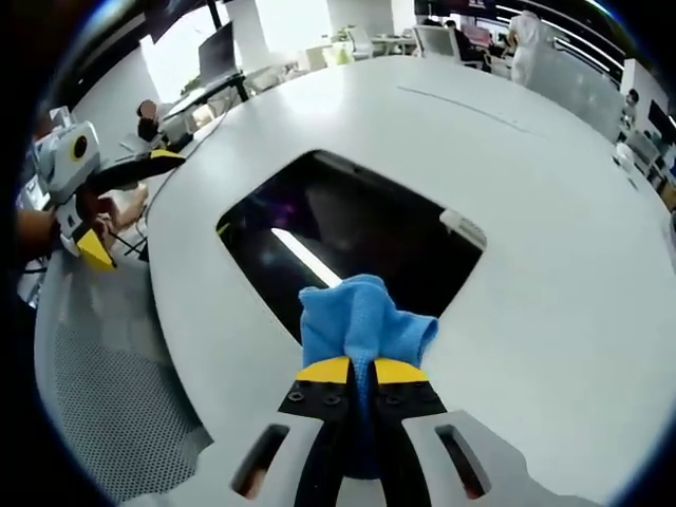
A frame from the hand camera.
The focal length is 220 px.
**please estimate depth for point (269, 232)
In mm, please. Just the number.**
192

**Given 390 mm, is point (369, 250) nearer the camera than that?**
yep

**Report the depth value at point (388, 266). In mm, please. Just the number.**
159

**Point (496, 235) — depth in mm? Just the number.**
166

